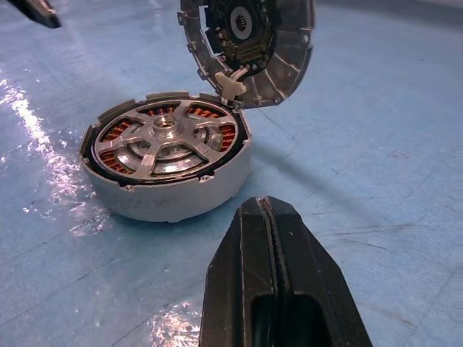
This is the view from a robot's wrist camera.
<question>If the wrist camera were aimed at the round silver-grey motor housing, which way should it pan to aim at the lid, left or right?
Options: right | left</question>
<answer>right</answer>
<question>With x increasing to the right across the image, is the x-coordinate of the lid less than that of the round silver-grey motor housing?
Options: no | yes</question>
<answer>no</answer>
